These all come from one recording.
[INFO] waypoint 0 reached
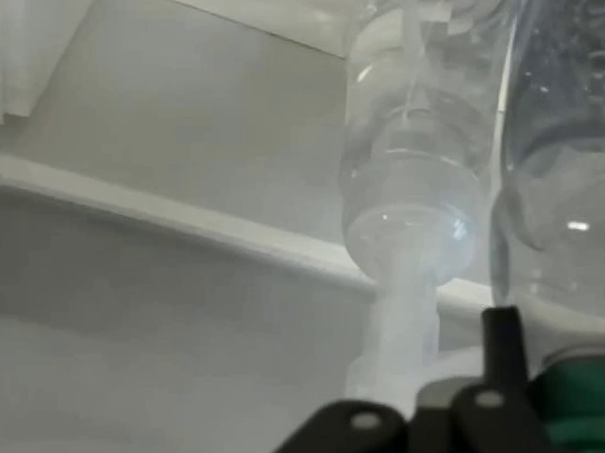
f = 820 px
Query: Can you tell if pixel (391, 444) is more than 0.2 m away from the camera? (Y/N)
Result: N
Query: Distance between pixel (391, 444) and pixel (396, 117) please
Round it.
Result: 0.15 m
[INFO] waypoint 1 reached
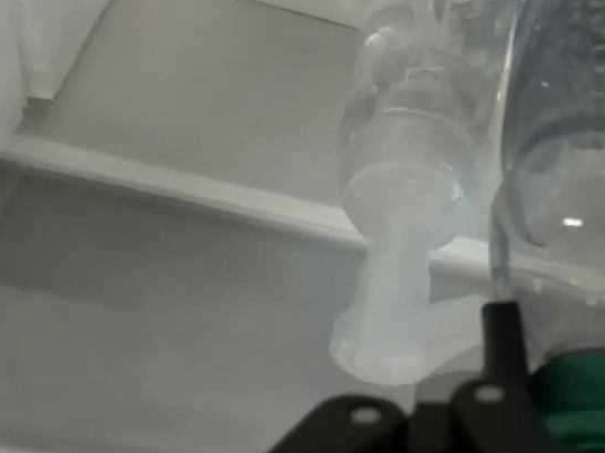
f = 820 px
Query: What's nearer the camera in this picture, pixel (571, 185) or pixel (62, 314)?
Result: Pixel (571, 185)
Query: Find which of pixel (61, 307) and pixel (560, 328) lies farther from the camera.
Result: Pixel (61, 307)
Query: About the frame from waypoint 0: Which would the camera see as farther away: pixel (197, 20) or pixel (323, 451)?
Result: Pixel (197, 20)
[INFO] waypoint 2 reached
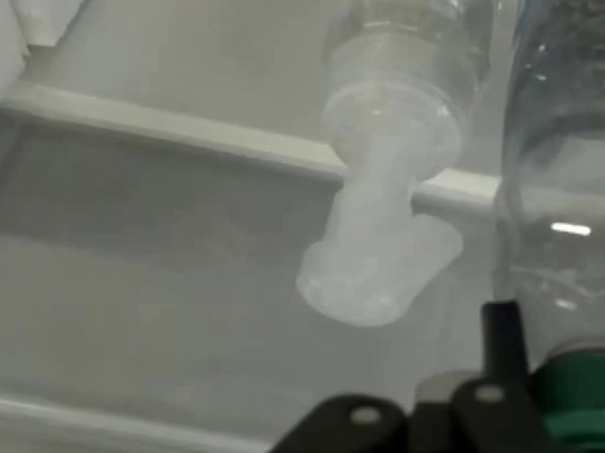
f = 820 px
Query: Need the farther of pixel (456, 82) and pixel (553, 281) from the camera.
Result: Pixel (456, 82)
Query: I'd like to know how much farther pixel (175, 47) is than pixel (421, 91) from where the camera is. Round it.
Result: 0.10 m
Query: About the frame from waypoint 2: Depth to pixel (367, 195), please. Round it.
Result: 0.20 m
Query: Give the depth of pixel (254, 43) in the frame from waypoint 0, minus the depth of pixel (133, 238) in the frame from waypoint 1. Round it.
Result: 0.06 m
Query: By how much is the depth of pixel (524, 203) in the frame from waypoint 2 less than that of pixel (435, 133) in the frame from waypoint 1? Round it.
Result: 0.06 m
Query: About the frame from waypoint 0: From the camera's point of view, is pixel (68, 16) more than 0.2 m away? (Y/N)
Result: Y
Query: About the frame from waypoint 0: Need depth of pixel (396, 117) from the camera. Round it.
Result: 0.25 m
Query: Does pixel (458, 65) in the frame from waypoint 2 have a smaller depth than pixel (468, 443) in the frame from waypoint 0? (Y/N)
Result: N
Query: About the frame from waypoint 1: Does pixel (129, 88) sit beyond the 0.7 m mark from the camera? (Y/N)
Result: N
